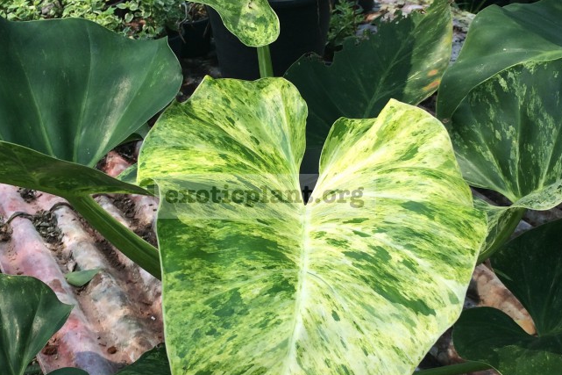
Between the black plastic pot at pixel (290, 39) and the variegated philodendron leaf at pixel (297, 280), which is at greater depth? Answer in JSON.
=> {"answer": "black plastic pot"}
